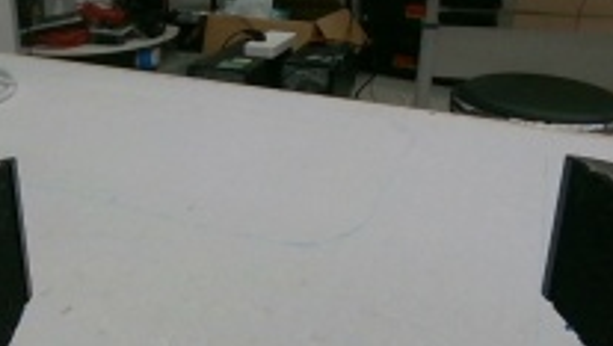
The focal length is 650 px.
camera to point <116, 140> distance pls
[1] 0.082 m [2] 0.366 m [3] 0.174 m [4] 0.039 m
2
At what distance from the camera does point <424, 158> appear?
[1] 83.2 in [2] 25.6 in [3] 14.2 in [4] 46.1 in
3
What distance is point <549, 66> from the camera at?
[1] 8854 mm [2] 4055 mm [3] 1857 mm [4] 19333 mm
3
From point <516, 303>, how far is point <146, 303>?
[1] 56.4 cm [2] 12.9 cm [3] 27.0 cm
2
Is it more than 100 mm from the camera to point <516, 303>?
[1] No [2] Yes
2
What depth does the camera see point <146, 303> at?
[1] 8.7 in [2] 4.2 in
1
